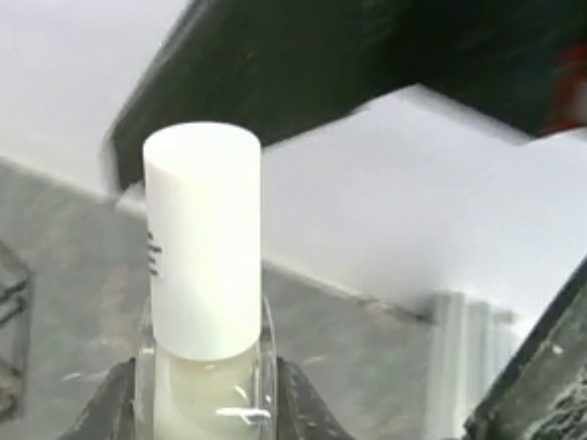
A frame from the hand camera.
gripper aperture needed for the white cap seen at (198, 164), in cm?
~1.5 centimetres.
Measure the white cap seen at (198, 164) for me, longest side. Measure in cm.
~3.3 centimetres.
